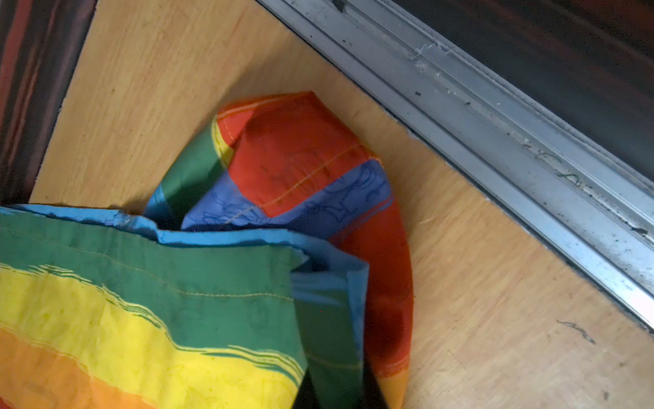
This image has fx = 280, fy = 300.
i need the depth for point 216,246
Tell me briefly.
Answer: Close to 5.2 inches.
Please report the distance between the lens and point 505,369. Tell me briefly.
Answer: 4.9 inches, roughly.
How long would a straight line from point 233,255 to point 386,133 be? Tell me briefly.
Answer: It comes to 3.7 inches.
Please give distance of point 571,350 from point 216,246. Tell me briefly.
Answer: Close to 6.4 inches.
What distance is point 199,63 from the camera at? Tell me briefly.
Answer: It's about 7.5 inches away.
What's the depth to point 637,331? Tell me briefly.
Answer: Looks like 4.3 inches.
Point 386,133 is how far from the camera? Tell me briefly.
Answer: Its depth is about 5.7 inches.
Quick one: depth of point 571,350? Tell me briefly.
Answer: 4.6 inches.
